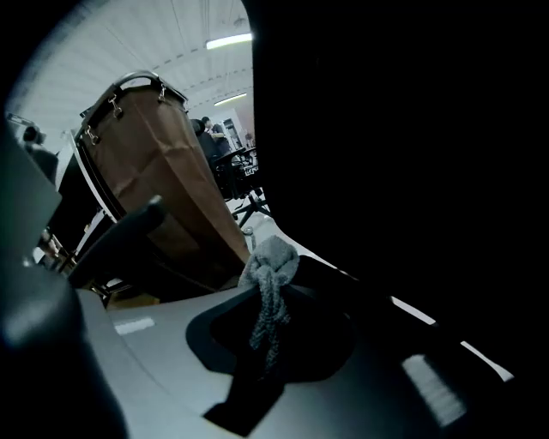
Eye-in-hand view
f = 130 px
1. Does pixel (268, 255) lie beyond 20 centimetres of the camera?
nope
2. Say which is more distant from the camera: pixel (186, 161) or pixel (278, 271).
pixel (186, 161)
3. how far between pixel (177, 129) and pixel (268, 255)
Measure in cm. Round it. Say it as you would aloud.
fifty-five centimetres
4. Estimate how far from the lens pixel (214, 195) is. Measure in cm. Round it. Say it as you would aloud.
fifty-two centimetres
